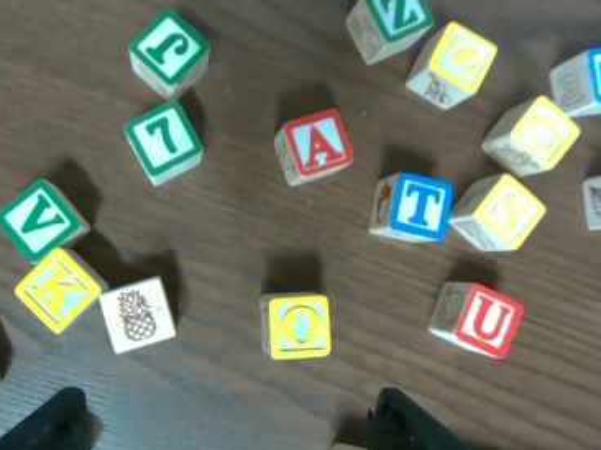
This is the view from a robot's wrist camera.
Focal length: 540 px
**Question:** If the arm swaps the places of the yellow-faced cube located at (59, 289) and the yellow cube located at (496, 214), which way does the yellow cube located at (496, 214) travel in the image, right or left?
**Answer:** Left.

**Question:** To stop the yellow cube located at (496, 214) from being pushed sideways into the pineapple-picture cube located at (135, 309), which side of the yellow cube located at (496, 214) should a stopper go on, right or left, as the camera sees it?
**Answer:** Left.

